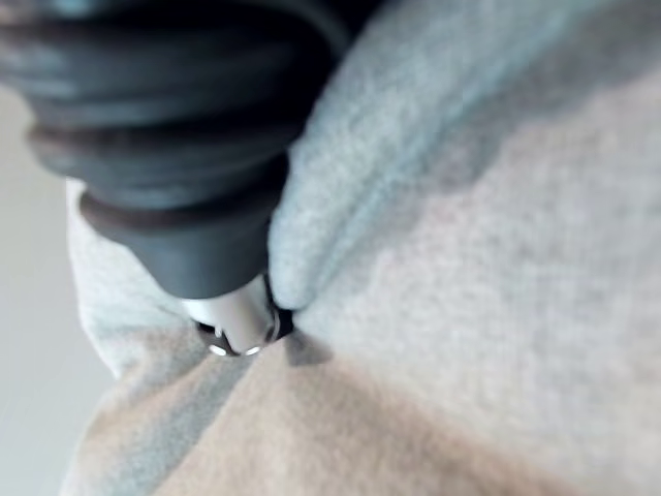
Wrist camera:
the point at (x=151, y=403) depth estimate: 10.1 centimeters.
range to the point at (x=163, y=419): 9.5 centimeters.
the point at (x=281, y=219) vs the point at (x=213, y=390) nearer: The point at (x=281, y=219).
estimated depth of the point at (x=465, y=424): 6.1 centimeters.
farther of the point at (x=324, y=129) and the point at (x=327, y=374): The point at (x=327, y=374).
